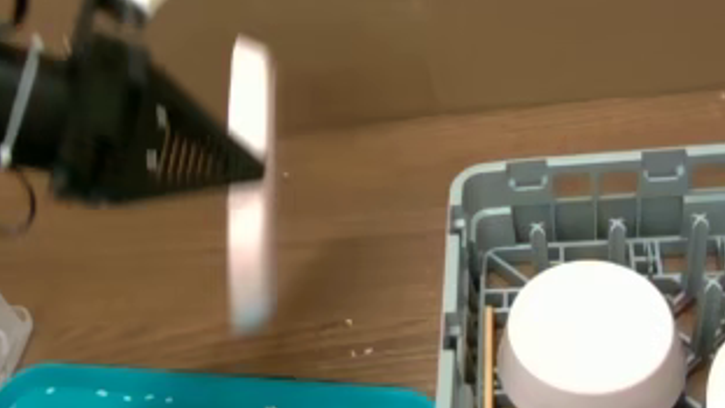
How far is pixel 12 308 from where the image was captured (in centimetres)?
68.5

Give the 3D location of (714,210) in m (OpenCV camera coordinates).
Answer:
(0.259, 0.006, 0.562)

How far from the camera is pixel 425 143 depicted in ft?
2.491

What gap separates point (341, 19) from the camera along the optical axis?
718 mm

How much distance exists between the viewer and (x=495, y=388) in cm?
53.3

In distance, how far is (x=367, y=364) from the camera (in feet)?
1.938

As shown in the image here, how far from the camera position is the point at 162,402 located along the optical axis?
610mm

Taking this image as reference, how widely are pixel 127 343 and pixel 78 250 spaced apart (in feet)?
0.506

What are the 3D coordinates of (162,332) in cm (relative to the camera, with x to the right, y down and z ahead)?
(-18.0, 11.5, 66.8)

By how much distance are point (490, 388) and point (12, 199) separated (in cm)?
61.4

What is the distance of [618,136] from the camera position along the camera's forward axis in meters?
0.703

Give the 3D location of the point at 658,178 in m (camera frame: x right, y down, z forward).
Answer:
(0.213, -0.018, 0.552)

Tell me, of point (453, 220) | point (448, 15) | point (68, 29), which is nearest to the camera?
point (453, 220)

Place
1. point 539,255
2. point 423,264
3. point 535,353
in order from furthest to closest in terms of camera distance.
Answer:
point 423,264, point 539,255, point 535,353

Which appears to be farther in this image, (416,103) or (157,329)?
(416,103)

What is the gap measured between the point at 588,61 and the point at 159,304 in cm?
45.8

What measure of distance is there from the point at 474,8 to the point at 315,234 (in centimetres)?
24.9

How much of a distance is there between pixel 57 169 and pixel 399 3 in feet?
1.433

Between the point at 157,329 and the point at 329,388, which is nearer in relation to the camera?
the point at 329,388

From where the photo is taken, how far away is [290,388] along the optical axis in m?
0.577

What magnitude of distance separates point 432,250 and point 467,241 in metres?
0.090

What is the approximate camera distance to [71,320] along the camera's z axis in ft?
2.321
